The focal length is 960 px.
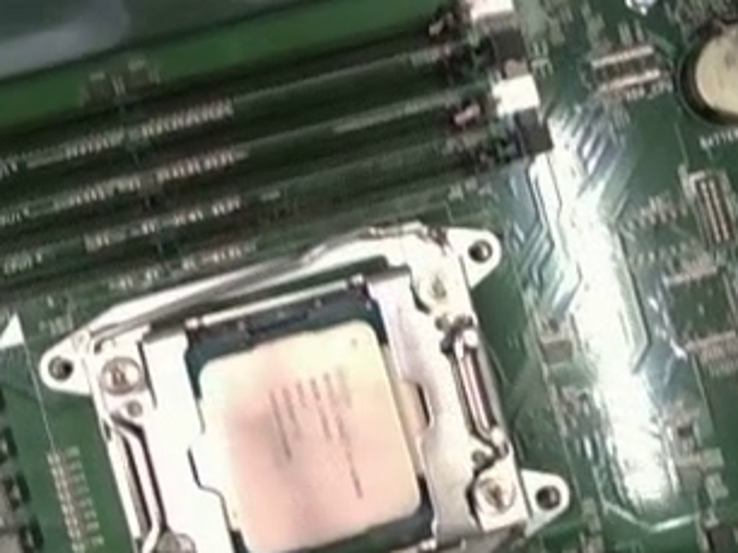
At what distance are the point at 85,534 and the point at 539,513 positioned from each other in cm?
9.8

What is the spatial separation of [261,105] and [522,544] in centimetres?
11.2

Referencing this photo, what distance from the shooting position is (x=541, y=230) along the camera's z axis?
0.216m

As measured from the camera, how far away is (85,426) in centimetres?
20.2

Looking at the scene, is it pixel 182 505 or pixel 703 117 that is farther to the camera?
pixel 703 117

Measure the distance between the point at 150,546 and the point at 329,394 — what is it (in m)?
0.049

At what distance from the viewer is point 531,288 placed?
0.706ft

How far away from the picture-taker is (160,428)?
19.8 centimetres

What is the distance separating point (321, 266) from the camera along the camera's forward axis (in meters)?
0.206

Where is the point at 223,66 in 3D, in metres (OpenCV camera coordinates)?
(-0.032, -0.046, 0.207)

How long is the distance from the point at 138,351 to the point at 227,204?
37 millimetres

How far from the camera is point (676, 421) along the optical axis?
0.716ft

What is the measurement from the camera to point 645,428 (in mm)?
217

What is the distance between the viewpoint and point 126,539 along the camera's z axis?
0.663 feet

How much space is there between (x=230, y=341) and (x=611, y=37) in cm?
10.9

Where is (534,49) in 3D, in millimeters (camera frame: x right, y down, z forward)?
(37, -51, 217)

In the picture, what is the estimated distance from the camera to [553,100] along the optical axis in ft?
0.713

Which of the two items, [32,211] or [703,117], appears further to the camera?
[703,117]

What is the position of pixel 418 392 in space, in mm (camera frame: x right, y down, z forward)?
(10, 25, 205)

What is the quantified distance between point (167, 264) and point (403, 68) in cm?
6.7
